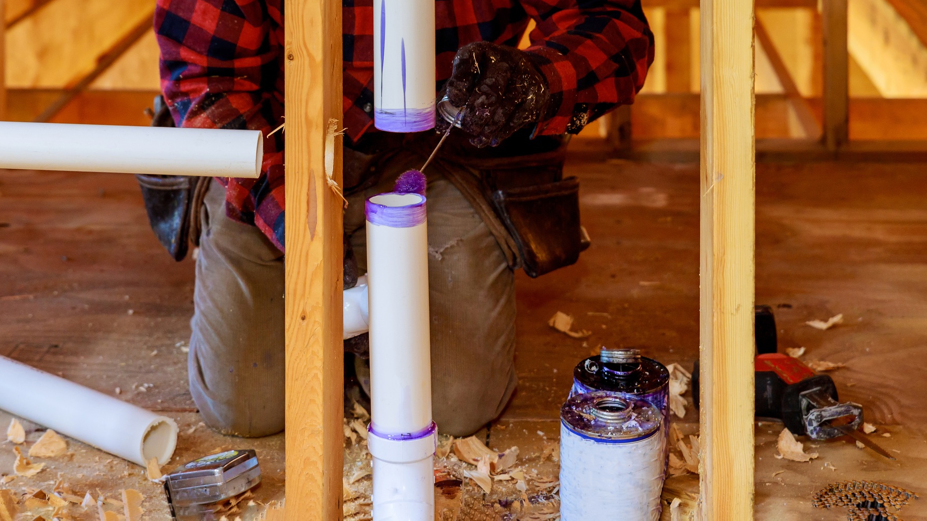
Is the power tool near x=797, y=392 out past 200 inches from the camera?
No.
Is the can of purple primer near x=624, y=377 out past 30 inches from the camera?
Yes.
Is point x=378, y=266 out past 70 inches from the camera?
No.
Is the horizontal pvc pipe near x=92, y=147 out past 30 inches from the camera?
Yes.
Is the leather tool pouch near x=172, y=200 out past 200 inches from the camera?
No.
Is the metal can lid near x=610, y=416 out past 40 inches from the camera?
Yes.
